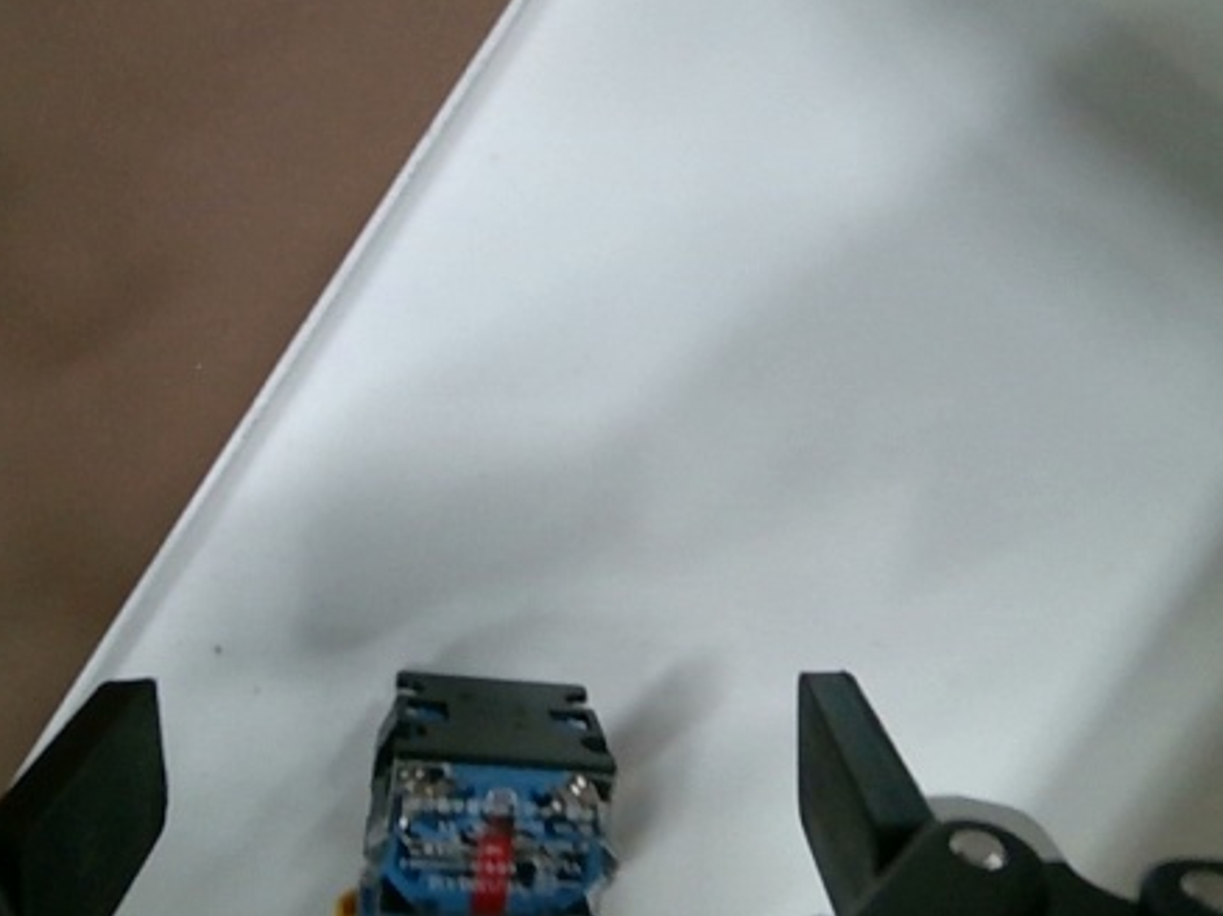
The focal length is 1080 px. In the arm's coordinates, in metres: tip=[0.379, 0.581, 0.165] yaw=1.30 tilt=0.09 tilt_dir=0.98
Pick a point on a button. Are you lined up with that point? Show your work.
Button: pixel (490, 814)
Going straight down, the gripper lands at: (480, 693)
Error right in the picture: about 0.001 m
Error up in the picture: about -0.011 m
Picture right, in the arm's axes = (cos(yaw), sin(yaw)) = (cos(1.30), sin(1.30)) = (0.267, 0.964)
Picture up, in the arm's axes = (-sin(yaw), cos(yaw)) = (-0.964, 0.267)
Move = error right * picture right + error up * picture up = 0.001 * (0.267, 0.964) + (-0.011) * (-0.964, 0.267) = (0.011, -0.002) m
Target = tip + move = (0.379, 0.581) + (0.011, -0.002) = (0.390, 0.579) m
Length of the move = sqrt(0.011^2 + (-0.002)^2) = 0.011 m
Lined up (within 0.02 m)? 0.011 < 0.02, so yes
